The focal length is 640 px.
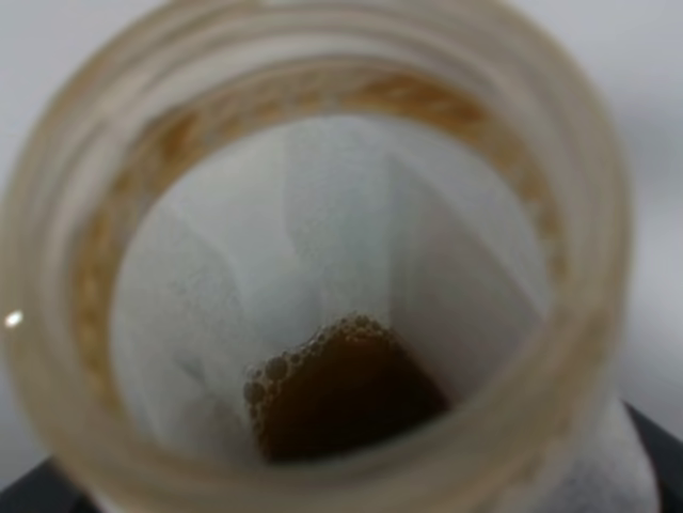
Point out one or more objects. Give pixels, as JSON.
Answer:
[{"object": "foamy drink", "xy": [342, 397]}]

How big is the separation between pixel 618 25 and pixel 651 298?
0.370 feet

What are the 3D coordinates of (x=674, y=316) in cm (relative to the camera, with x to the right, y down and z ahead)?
(9.5, 1.6, 18.3)

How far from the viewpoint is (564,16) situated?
9.59 inches

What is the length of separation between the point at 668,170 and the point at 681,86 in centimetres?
3.8

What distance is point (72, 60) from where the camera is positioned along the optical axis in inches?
9.58

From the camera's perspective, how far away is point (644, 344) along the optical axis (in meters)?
0.180

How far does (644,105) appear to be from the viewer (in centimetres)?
22.1

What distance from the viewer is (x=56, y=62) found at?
24.4cm

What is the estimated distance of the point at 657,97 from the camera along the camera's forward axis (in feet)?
0.731

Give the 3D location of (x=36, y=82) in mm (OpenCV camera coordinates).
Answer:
(-111, -65, 239)

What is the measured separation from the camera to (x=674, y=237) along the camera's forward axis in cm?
19.5

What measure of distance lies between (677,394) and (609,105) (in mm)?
101

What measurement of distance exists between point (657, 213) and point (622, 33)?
3.09 inches

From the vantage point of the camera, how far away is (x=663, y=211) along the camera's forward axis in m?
0.201
